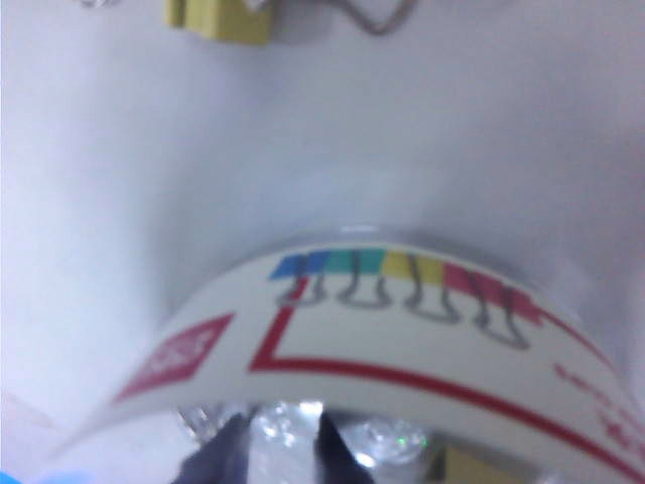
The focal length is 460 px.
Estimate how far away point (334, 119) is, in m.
0.076
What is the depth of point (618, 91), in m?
0.067
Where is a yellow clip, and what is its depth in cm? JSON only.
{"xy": [227, 20], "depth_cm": 6.4}
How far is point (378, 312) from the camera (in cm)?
6.4
